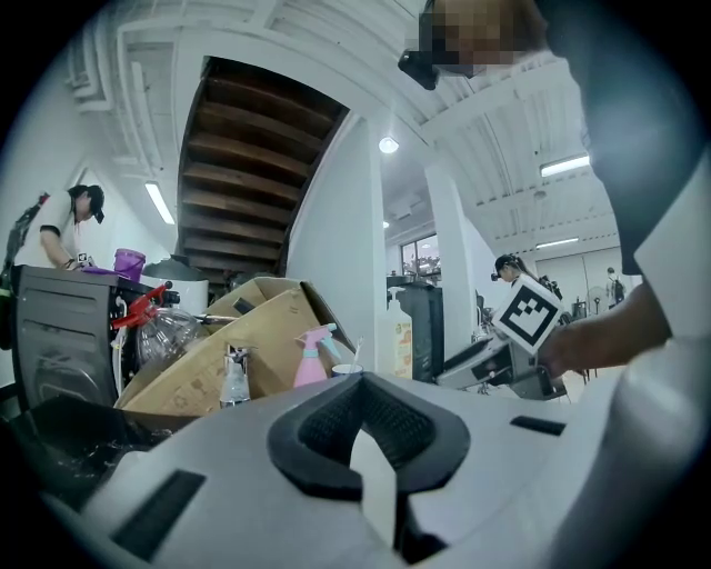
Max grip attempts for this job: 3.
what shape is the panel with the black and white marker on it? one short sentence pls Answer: The marker panel is square.
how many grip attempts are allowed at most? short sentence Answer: At most 3 grip attempts are allowed.
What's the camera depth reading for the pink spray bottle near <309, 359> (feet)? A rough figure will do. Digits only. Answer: 1
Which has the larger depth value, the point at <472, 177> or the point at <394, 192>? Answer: point at <394, 192>
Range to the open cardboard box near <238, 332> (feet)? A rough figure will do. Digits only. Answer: 1
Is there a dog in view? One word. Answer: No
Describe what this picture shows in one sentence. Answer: A fisheye view past a gripper shows a white room with wooden stairs, a cardboard box, bottles and a few people working.
